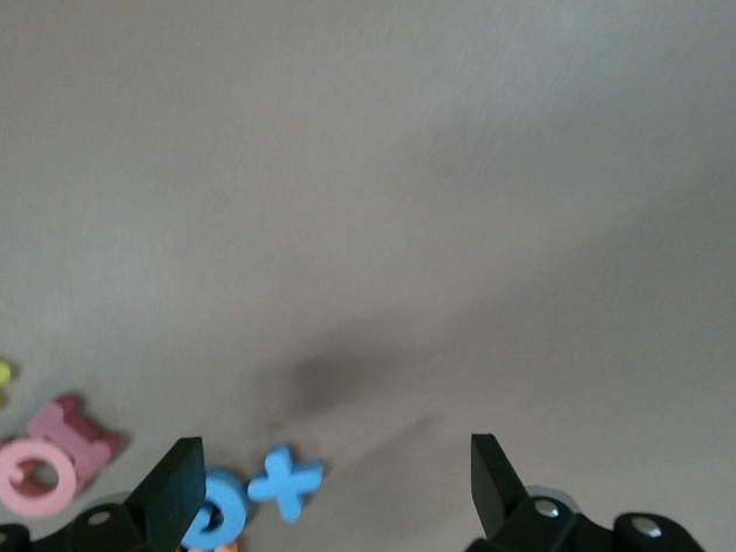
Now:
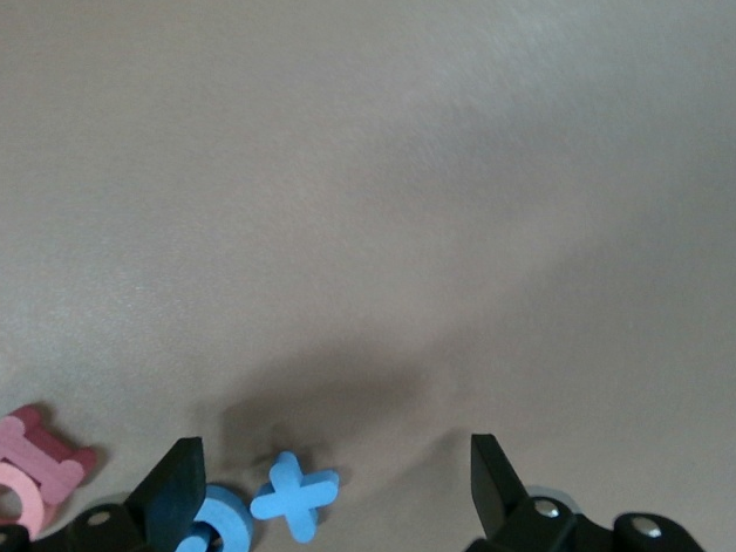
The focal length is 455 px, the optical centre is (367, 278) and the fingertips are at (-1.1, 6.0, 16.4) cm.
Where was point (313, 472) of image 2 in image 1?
[302, 461]
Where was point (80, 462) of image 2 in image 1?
[107, 443]
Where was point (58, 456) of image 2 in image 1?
[89, 437]
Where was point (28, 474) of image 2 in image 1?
[65, 450]
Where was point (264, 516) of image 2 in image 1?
[258, 499]
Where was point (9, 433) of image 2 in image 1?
[51, 415]
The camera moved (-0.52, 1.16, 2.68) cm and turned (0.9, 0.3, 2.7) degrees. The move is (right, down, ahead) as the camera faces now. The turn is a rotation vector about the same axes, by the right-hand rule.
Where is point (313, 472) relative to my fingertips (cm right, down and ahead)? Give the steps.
Match in image 1: (302, 461)
Lens distortion: small
With the camera's turn undone = (302, 461) rotated by (-0.9, -0.3, -2.7) degrees = (308, 472)
Parallax in x = 308 - 313 = -5 px, too small to triangulate
Depth by eye: about 15.8 cm
Right of the camera = (x - centre x) * depth / focal length = (313 - 367) * 15.8 / 455 = -1.9 cm
Down from the camera = (y - centre y) * depth / focal length = (472 - 278) * 15.8 / 455 = 6.7 cm
Offset = (right, down, depth) - fingertips = (-1.9, 6.7, 15.8) - (-1.1, 6.0, 16.4) = (-0.8, 0.7, -0.6) cm
Between the fingers? yes
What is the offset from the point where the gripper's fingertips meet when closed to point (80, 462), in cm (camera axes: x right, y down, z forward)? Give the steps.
Match in image 1: (107, 443)
Lens distortion: small
With the camera's turn undone = (107, 443) rotated by (-0.9, -0.3, -2.7) degrees = (111, 464)
Parallax in x = 111 - 80 = 31 px
Pixels from centre = 111 - 367 = -256 px
Depth = (focal length * move right - pixels from centre * move ahead) / parallax = (455 * (-0.52) - (-256) * 2.68) / 31 = (-236.6 - (-686.08)) / 31 = 449.48 / 31 = 14.5 cm
Right of the camera: about -9.3 cm
Down from the camera: about 5.9 cm
Offset = (right, down, depth) - fingertips = (-9.3, 5.9, 14.5) - (-1.1, 6.0, 16.4) = (-8.2, -0.1, -1.9) cm
Between the fingers? no
